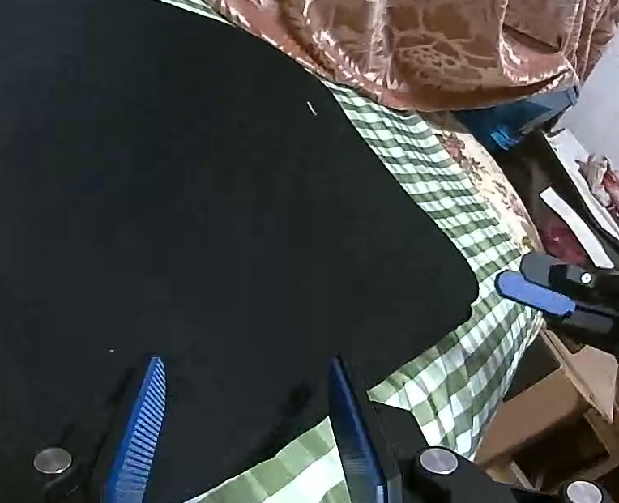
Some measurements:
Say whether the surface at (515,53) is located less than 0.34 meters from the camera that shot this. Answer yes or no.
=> No.
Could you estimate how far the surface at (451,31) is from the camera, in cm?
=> Close to 65.9 centimeters.
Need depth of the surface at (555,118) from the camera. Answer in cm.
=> Maybe 117.8 centimeters.
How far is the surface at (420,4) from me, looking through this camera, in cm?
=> About 64.0 centimeters from the camera.
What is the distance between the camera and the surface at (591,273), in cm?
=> 25.9 centimeters from the camera.
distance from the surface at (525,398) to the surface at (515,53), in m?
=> I get 0.667 meters.
